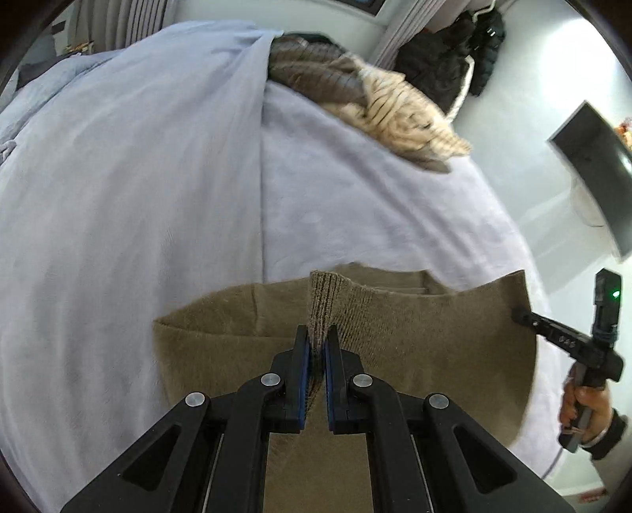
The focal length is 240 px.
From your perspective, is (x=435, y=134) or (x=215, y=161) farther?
(x=435, y=134)

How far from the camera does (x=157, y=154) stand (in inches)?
10.45

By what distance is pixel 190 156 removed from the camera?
11.14 inches

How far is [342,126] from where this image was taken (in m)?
0.407

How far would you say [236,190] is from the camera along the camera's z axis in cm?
29.1

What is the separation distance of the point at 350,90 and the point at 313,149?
0.205m

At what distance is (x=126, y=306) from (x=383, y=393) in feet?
0.799

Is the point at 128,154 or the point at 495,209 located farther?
the point at 495,209

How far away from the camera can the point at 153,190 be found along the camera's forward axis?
245mm

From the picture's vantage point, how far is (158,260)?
220 millimetres

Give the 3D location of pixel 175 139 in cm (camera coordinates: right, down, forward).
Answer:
(-21.5, -19.5, 28.5)

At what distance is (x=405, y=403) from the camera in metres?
0.068

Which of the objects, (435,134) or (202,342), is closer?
(202,342)

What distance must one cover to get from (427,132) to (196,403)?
2.231ft

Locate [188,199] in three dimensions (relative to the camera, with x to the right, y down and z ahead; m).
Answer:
(-0.157, -0.084, 0.260)

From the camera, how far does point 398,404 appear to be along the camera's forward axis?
6.3cm

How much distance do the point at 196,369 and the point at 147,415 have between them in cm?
7.5

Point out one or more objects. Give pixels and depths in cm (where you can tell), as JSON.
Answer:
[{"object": "dark screen", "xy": [593, 166]}, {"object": "olive-brown knit sweater", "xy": [415, 336]}, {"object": "lilac bed cover", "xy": [158, 197], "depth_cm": 24.4}]
